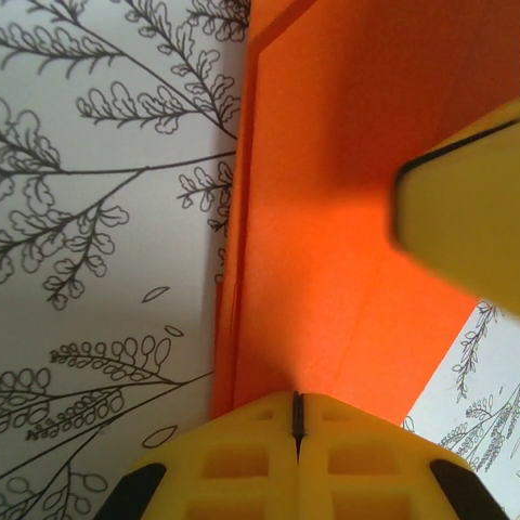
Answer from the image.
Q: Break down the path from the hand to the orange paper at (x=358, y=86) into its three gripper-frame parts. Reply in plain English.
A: My fingers reach the orange paper once I move 1.3 centimeters to the right, 6.6 centimeters up and 2.9 centimeters forward.
